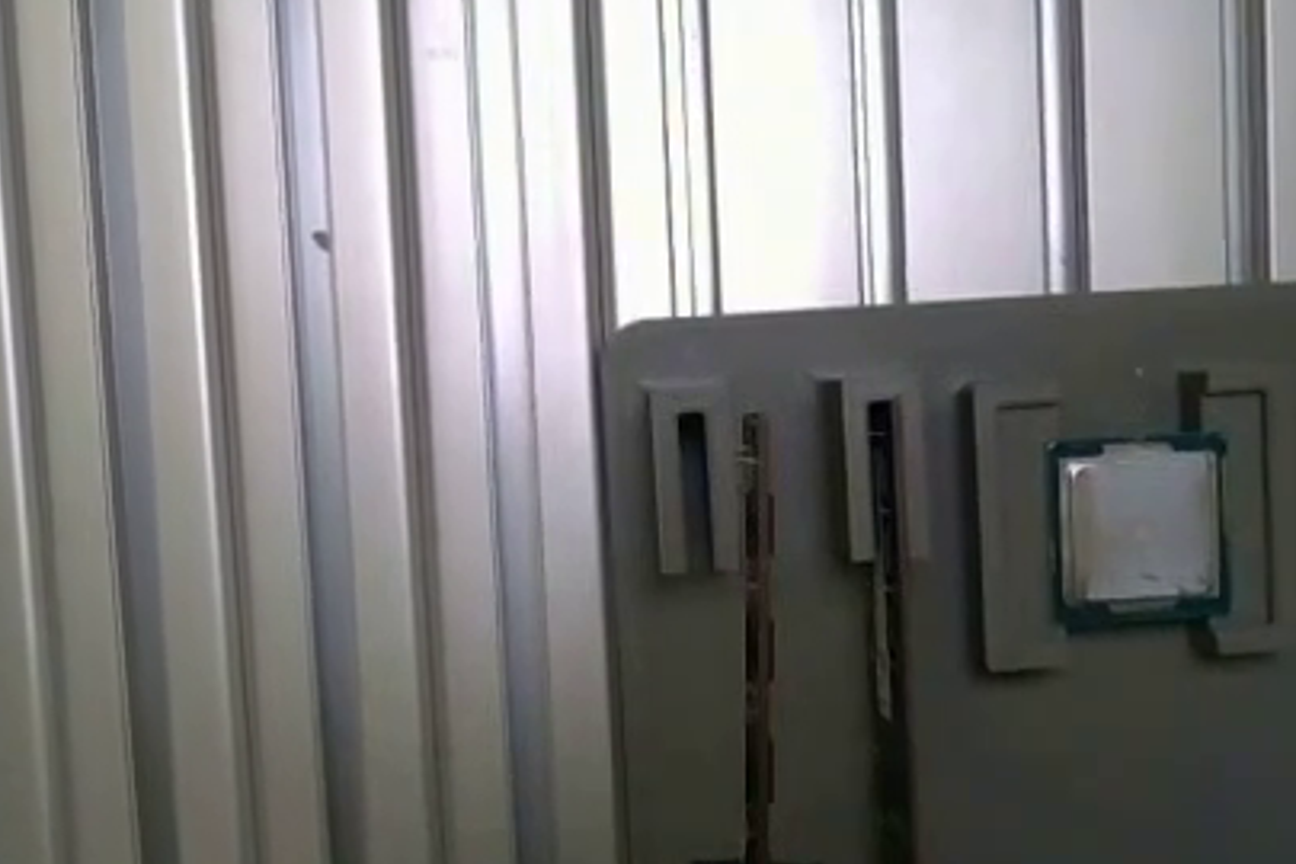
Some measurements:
How far is the square silver processor chip at (1144, 513) from where the picture was taken? -> About 0.24 meters from the camera.
the square silver processor chip at (1144, 513) how wide -> Approximately 0.03 meters.
